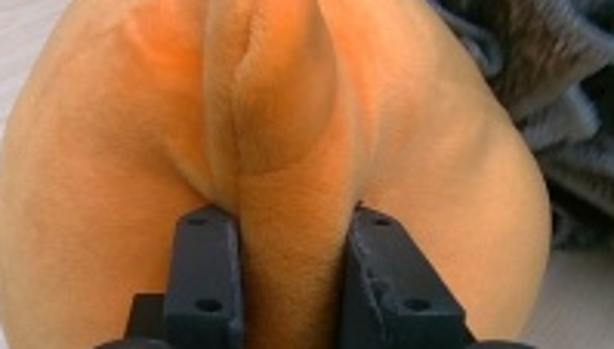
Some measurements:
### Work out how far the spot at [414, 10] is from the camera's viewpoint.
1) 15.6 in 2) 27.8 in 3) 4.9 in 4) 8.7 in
3

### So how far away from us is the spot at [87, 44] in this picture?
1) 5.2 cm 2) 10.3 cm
2

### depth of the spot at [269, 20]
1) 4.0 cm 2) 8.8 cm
2

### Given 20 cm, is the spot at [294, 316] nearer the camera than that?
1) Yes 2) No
1

